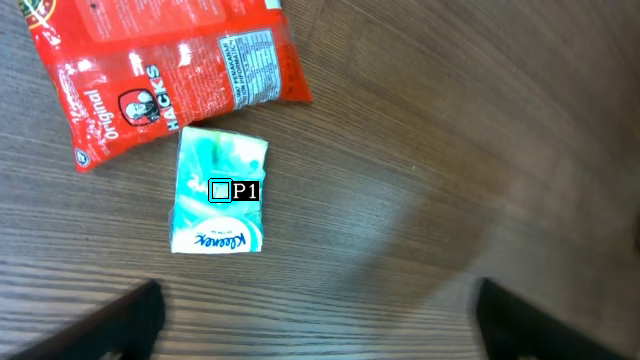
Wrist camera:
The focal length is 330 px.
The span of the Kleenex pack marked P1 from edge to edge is 5.1 centimetres.
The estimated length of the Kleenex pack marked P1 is 7.1 centimetres.
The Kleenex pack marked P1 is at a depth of 18.8 centimetres.
